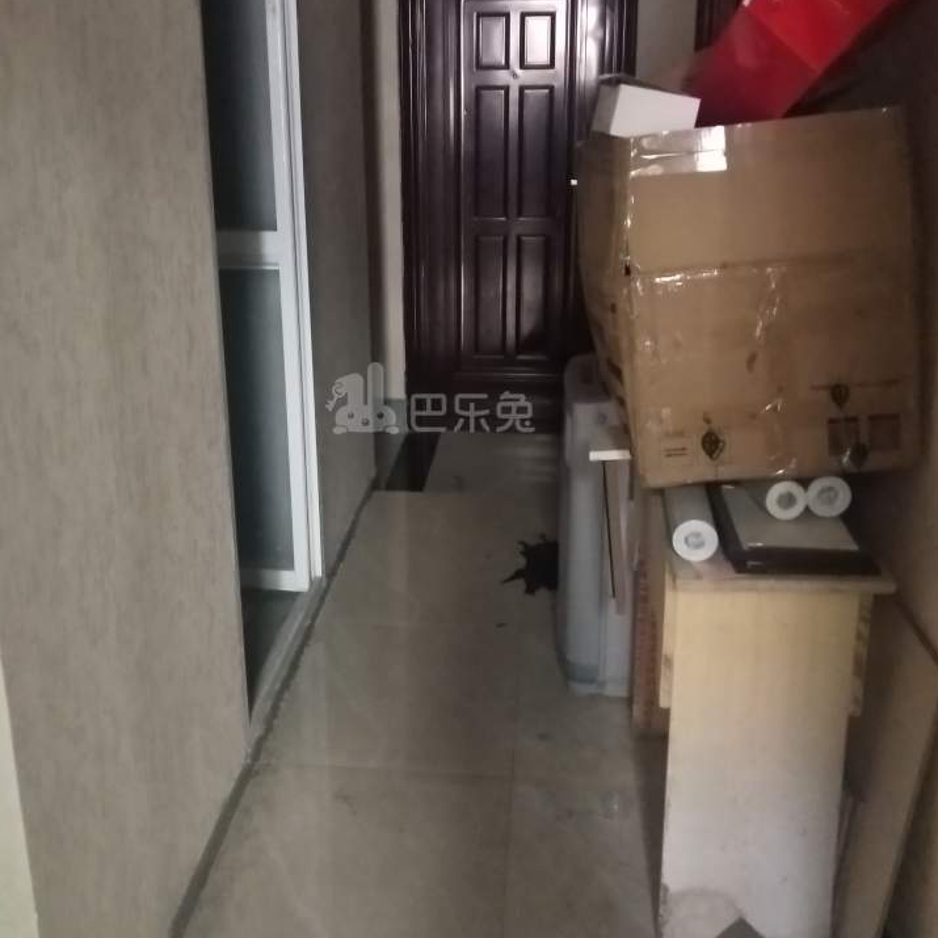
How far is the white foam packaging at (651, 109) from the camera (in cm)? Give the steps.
Edges: (594, 102), (696, 124)
Physical span ≈ 19.9 cm
Span in the image = √((696 - 594)² + (124 - 102)²) = 104 px
Focal length ≈ 1210 px
Depth = focal length × physical span / span in the image = 1210 × 19.9 / 104 = 231.5 cm
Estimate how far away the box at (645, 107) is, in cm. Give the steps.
Edges: (594, 104), (696, 125)
Physical span ≈ 19.8 cm
Span in the image = √((696 - 594)² + (125 - 104)²) = 104 px
Depth = focal length × physical span / span in the image = 1210 × 19.8 / 104 = 230.4 cm
